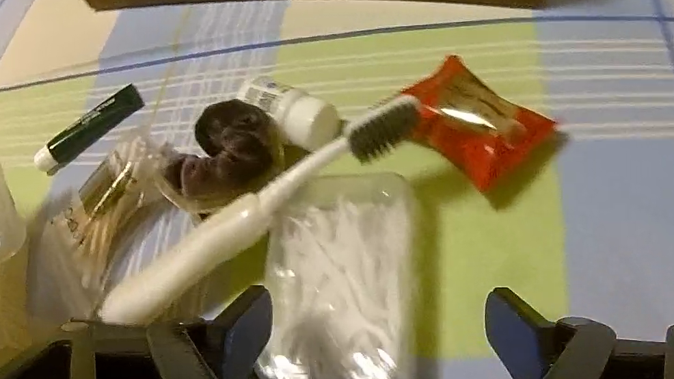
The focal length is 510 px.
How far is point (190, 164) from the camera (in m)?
0.202
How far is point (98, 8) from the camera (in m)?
0.308
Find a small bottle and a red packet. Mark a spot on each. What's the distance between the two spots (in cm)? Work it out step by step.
Small bottle: at (308, 122), depth ≈ 22.1 cm
Red packet: at (487, 135), depth ≈ 20.1 cm
Offset across the image ≈ 7.4 cm
Depth offset = 22.1 − 20.1 = 2.0 cm
Total distance = √(offset across the image² + depth offset²) = √(7.4² + 2.0²) = 7.7 cm
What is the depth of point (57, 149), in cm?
25.3
